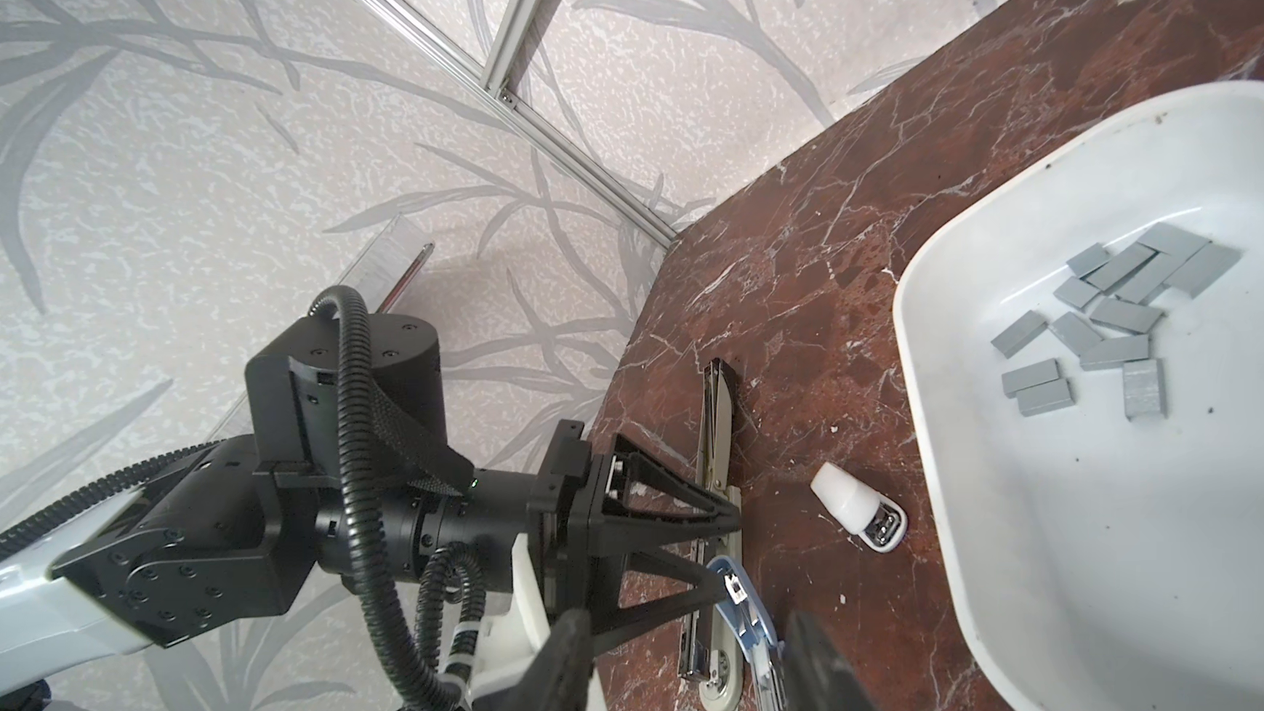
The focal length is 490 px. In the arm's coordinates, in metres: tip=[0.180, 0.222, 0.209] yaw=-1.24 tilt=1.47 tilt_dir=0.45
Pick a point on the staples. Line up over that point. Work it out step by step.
Staples: at (1110, 321)
Where the gripper would land: below the image
Gap right in the image ≈ 0.112 m
Gap up in the image ≈ 0.160 m
Image right, in the arm's axes = (cos(yaw), sin(yaw)) = (cos(-1.24), sin(-1.24)) = (0.325, -0.946)
Image up, in the arm's axes = (-sin(yaw), cos(yaw)) = (0.946, 0.325)
Move = gap right * image right + gap up * image up = 0.112 * (0.325, -0.946) + 0.160 * (0.946, 0.325) = (0.188, -0.054) m
New position = tip + move = (0.180, 0.222) + (0.188, -0.054) = (0.368, 0.168) m
Distance to move = sqrt(0.188^2 + (-0.054)^2) = 0.196 m
Lined up before moving (within 0.02 m)? 0.196 >= 0.02, so no
